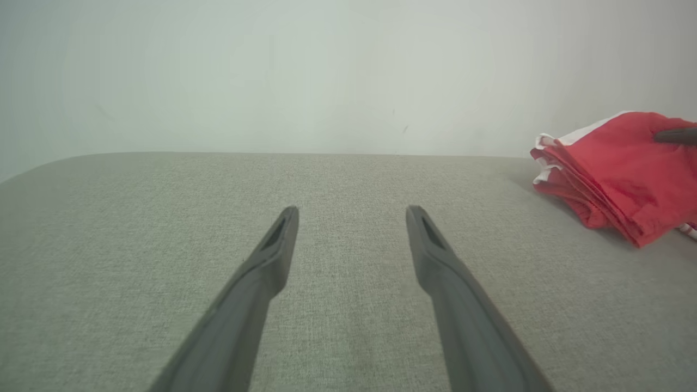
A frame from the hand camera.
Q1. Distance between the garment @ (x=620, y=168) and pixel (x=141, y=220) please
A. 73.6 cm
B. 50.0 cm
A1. B. 50.0 cm

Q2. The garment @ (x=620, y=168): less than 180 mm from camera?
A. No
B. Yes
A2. A. No

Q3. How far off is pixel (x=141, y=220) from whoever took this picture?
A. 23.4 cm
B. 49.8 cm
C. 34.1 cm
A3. A. 23.4 cm

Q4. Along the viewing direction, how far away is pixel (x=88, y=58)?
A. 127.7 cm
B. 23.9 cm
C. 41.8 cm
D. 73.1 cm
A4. C. 41.8 cm

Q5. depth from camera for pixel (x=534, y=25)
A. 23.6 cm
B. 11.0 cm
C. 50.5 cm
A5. C. 50.5 cm

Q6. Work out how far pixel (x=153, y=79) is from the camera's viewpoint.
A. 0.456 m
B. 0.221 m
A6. A. 0.456 m

